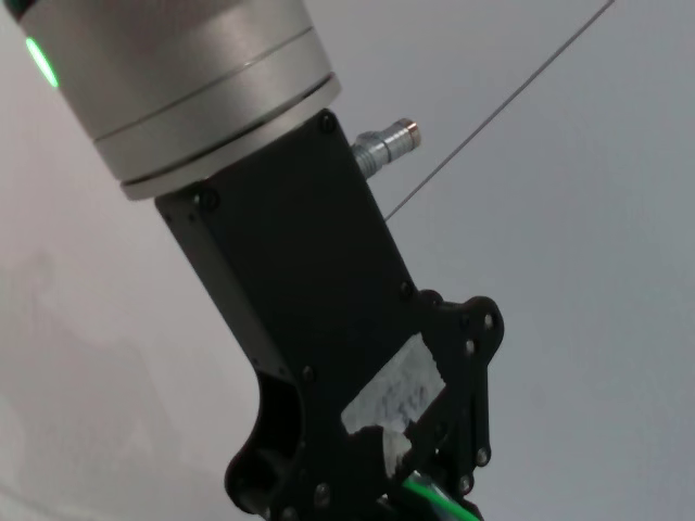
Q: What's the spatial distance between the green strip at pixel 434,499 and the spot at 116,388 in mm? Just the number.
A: 201
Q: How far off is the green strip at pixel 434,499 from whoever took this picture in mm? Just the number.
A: 200
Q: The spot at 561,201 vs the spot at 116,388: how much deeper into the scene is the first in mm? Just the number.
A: 145
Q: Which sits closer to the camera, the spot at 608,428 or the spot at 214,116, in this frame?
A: spot at 214,116
